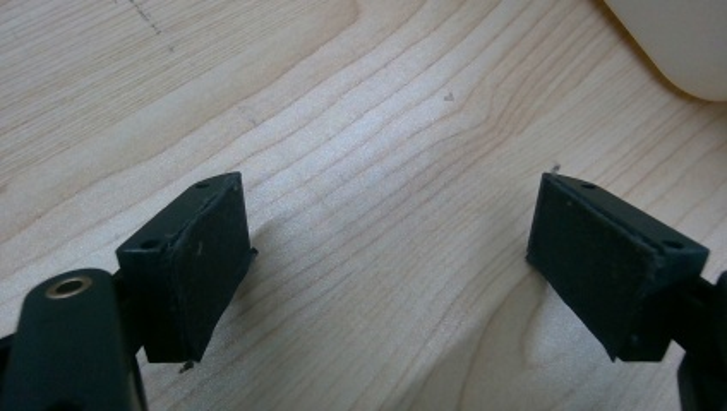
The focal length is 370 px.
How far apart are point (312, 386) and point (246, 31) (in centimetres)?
12.9

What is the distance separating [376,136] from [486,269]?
0.06 metres

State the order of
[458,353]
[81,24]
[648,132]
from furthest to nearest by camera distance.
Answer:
[81,24]
[648,132]
[458,353]

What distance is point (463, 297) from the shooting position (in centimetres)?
10.3

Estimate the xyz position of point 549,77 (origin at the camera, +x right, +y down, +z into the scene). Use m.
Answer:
(0.067, -0.046, 0.134)

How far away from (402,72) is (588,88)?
0.220 feet

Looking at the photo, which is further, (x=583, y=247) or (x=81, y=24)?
(x=81, y=24)

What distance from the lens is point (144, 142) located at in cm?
12.3

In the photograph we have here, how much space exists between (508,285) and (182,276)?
0.08m

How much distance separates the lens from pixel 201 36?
0.14 meters

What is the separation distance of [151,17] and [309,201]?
104 mm

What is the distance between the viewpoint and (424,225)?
4.41 inches

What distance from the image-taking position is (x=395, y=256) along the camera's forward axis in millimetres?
108

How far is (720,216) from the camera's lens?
112mm

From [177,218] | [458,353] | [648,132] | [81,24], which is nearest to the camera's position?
[177,218]

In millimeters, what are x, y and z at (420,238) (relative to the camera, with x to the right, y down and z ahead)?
(17, 10, 110)

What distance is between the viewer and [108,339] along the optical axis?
0.171 feet

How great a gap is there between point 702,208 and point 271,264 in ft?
0.43

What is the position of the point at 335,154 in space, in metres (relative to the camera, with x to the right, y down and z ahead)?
(-0.009, -0.017, 0.121)

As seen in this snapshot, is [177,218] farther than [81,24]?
No

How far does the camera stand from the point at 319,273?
0.348 feet

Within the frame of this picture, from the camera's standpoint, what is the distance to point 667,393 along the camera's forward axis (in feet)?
0.31

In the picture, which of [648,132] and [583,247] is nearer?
[583,247]
